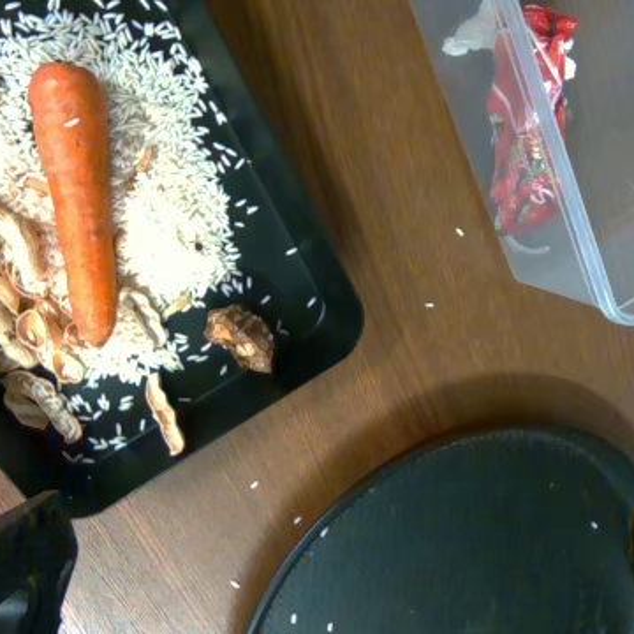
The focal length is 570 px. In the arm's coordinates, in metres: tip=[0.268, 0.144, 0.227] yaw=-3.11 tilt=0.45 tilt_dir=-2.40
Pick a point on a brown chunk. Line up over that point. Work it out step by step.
Brown chunk: pixel (242, 335)
Going straight down, the gripper lands at: (206, 311)
Offset right in the picture ≈ 0.017 m
Offset up in the picture ≈ -0.012 m
Picture right, in the arm's axes = (cos(yaw), sin(yaw)) = (cos(-3.11), sin(-3.11)) = (-1.000, -0.032)
Picture up, in the arm's axes = (-sin(yaw), cos(yaw)) = (0.032, -1.000)
Move = offset right × picture right + offset up × picture up = 0.017 × (-1.000, -0.032) + (-0.012) × (0.032, -1.000) = (-0.017, 0.011) m
New position = tip + move = (0.268, 0.144) + (-0.017, 0.011) = (0.251, 0.155) m
Distance to move = √((-0.017)² + 0.011²) = 0.02025 m
Lined up to begin with (within 0.02 m)? 0.02025 ≥ 0.02, so no
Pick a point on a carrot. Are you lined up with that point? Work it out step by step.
Carrot: pixel (83, 185)
Going straight down, the gripper lands at: (206, 311)
Offset right in the picture ≈ -0.055 m
Offset up in the picture ≈ 0.064 m
Picture right, in the arm's axes = (cos(yaw), sin(yaw)) = (cos(-3.11), sin(-3.11)) = (-1.000, -0.032)
Picture up, in the arm's axes = (-sin(yaw), cos(yaw)) = (0.032, -1.000)
Move = offset right × picture right + offset up × picture up = -0.055 × (-1.000, -0.032) + 0.064 × (0.032, -1.000) = (0.057, -0.062) m
New position = tip + move = (0.268, 0.144) + (0.057, -0.062) = (0.325, 0.082) m
Distance to move = √(0.057² + (-0.062)²) = 0.084 m
Lined up (within 0.02 m)? 0.084 ≥ 0.02, so no
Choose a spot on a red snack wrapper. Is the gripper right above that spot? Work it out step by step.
Red snack wrapper: pixel (516, 106)
Going straight down, the gripper lands at: (206, 311)
Offset right in the picture ≈ 0.138 m
Offset up in the picture ≈ 0.103 m
Picture right, in the arm's axes = (cos(yaw), sin(yaw)) = (cos(-3.11), sin(-3.11)) = (-1.000, -0.032)
Picture up, in the arm's axes = (-sin(yaw), cos(yaw)) = (0.032, -1.000)
Move = offset right × picture right + offset up × picture up = 0.138 × (-1.000, -0.032) + 0.103 × (0.032, -1.000) = (-0.135, -0.107) m
New position = tip + move = (0.268, 0.144) + (-0.135, -0.107) = (0.133, 0.037) m
Distance to move = √((-0.135)² + (-0.107)²) = 0.172 m
Lined up (within 0.02 m)? 0.172 ≥ 0.02, so no
